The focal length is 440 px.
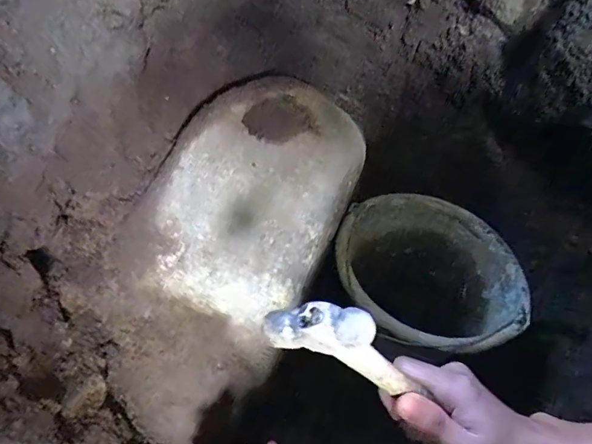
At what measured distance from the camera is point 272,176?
501 millimetres

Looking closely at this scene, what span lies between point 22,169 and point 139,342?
23.7cm

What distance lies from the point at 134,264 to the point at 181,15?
30.8 centimetres

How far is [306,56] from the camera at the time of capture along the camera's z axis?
663 millimetres

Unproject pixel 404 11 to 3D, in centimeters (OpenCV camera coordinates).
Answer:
(15.3, -29.7, 62.2)

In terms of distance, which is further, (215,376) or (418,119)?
(418,119)

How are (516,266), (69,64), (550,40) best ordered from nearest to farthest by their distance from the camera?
(69,64)
(550,40)
(516,266)

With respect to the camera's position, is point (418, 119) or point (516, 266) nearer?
point (516, 266)

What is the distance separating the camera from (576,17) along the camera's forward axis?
0.476 meters

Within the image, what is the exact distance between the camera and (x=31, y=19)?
41.5 cm

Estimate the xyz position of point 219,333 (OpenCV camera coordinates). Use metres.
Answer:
(-0.089, 0.132, 0.528)

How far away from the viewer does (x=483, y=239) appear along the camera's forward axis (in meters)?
0.621

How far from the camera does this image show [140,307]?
544 mm

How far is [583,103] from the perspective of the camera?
495 millimetres

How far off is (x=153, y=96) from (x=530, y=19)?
1.556 feet

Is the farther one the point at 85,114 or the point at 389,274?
the point at 389,274

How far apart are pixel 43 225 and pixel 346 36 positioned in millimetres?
465

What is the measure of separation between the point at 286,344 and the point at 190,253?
0.922 ft

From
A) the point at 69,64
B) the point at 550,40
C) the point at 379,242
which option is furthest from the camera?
the point at 379,242

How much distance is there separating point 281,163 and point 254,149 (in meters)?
0.036

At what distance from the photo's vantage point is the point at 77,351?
0.507m

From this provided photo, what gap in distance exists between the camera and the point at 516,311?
1.747 feet

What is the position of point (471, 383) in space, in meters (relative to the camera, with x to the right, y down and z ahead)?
(0.127, 0.117, 0.317)
